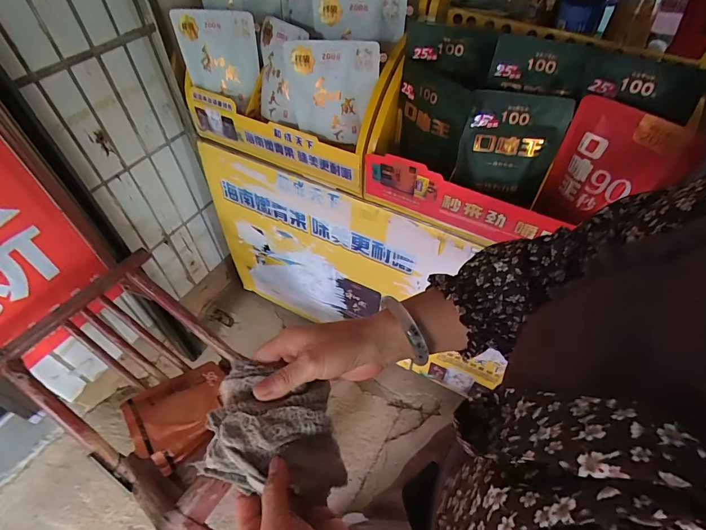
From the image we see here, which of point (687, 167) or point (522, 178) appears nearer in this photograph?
point (687, 167)

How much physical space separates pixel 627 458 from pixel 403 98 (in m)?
0.651

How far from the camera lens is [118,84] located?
79.8cm

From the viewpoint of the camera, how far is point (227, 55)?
760 mm

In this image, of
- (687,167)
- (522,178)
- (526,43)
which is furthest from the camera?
(522,178)

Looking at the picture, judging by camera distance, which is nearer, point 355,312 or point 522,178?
point 522,178

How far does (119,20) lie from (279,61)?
1.080ft

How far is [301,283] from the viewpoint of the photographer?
114.8 centimetres

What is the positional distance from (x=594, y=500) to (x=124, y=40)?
0.970 meters

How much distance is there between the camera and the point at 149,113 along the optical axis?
2.885 ft

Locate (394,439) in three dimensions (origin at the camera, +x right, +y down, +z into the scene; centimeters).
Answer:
(12.1, 50.9, 113.4)

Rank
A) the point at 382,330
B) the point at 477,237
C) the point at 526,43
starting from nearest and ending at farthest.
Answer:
the point at 382,330 < the point at 526,43 < the point at 477,237

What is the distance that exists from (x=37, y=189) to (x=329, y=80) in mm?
604

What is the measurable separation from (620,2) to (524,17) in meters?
0.177

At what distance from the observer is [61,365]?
3.158 feet

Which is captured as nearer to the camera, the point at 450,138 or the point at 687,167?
the point at 687,167

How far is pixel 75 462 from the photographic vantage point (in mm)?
1034

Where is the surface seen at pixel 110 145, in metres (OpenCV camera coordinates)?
(-0.519, -0.257, 0.834)

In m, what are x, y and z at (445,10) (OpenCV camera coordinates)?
(0.154, -0.424, 0.647)

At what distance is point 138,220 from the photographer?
973 mm

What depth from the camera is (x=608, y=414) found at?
0.147 m

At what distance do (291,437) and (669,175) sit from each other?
1.856 feet

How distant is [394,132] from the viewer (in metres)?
0.738
